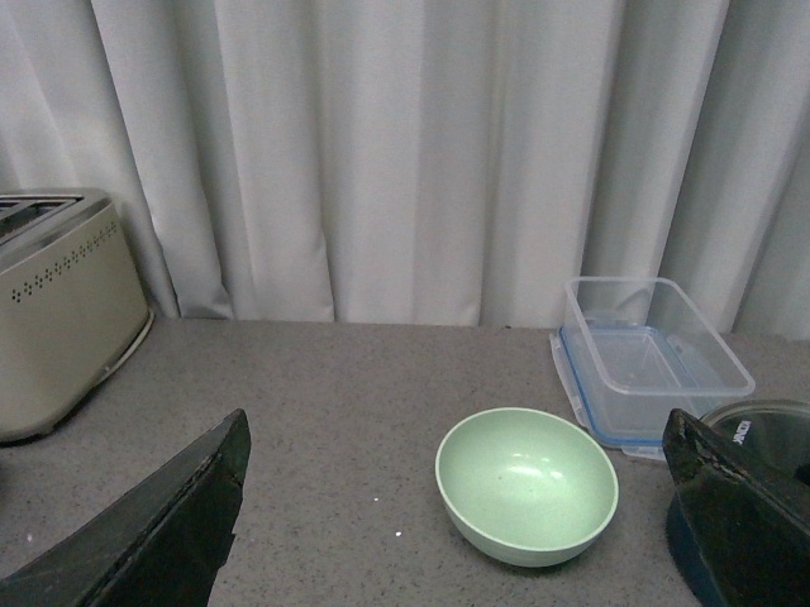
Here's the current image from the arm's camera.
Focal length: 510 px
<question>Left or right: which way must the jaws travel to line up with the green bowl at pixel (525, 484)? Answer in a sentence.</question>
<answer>I'm going with right.</answer>
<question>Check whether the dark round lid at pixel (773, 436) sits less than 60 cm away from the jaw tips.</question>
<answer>Yes</answer>
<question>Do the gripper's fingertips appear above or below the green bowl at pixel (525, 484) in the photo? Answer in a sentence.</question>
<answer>In the photo, the gripper's fingertips are above the green bowl at pixel (525, 484).</answer>
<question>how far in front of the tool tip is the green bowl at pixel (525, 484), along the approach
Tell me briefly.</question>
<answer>About 22.1 cm along the axis.</answer>
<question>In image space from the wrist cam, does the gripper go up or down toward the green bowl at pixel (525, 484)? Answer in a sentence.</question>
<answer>That's a move down.</answer>
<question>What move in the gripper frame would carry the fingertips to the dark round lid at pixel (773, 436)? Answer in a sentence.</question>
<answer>Go 28.2 cm right, 21.5 cm down and 21.6 cm forward.</answer>
